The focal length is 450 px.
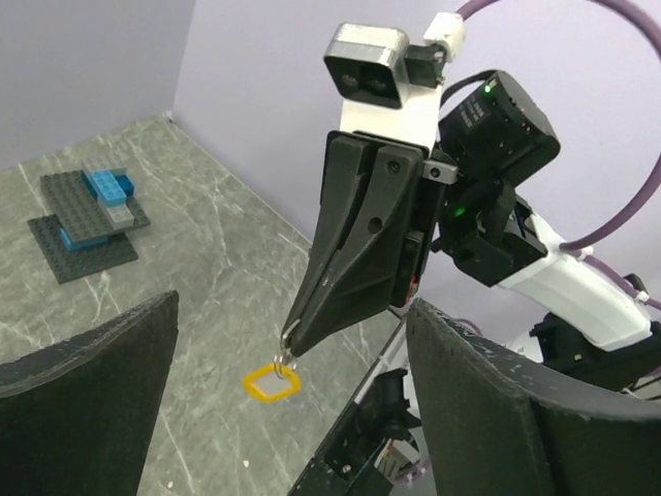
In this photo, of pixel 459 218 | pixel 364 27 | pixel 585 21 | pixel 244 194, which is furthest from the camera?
pixel 244 194

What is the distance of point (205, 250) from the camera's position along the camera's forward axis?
2.703 ft

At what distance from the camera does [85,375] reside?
0.084 meters

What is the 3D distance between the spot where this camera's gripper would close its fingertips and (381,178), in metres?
0.121

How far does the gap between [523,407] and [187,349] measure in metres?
0.688

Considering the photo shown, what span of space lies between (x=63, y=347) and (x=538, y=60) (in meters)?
0.708

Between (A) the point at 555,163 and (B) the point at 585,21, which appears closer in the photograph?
(B) the point at 585,21

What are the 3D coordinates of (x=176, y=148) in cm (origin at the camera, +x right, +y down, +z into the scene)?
(-33.5, -21.6, 95.0)

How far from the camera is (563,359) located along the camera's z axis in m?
0.504

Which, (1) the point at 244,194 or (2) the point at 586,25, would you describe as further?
(1) the point at 244,194

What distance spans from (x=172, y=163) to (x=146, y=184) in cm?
8.8

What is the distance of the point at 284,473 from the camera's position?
64.5 cm

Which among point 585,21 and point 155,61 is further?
point 155,61

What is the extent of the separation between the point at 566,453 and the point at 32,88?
85.8 centimetres

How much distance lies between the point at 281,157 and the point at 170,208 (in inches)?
9.80

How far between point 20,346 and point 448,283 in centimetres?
72.5

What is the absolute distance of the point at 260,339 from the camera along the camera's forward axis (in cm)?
76.3

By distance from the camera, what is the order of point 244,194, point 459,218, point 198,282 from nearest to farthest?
point 459,218 < point 198,282 < point 244,194

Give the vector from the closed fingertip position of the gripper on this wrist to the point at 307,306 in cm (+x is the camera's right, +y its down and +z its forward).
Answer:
(0.0, 1.3, 9.2)

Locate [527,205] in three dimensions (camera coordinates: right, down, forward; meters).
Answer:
(0.172, -0.038, 0.399)

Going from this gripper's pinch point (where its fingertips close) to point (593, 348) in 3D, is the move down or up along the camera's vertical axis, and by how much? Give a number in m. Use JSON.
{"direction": "down", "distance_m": 0.088}

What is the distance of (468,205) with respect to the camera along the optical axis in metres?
0.341

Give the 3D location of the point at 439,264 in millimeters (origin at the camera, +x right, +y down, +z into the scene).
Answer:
(210, 31, 876)

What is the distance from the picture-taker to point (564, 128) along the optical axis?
66.8 cm

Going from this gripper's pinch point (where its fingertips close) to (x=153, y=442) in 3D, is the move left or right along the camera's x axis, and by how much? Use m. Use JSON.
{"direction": "left", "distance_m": 0.229}

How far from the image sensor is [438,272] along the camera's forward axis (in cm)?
88.4

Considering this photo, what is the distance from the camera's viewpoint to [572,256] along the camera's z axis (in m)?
0.406
